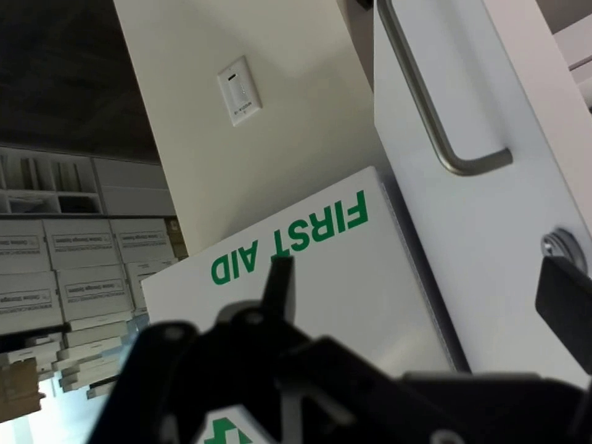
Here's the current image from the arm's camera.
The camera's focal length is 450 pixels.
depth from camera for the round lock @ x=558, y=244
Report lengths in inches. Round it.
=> approx. 9 in
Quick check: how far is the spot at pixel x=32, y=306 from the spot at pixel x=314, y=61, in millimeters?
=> approx. 2591 mm
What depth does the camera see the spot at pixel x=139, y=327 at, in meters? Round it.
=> approx. 3.19 m
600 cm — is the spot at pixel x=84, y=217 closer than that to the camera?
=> yes
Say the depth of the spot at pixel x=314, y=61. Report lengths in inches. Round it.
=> approx. 33 in
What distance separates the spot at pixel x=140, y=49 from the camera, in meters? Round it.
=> approx. 1.09 m
